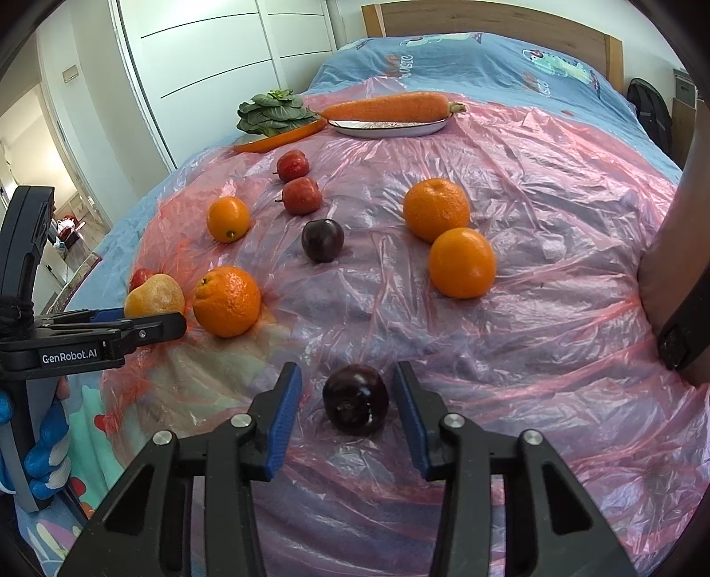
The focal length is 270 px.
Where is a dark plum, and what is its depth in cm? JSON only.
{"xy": [355, 397], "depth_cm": 10.0}
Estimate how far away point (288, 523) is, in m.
0.079
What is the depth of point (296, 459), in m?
0.097
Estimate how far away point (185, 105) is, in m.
0.697
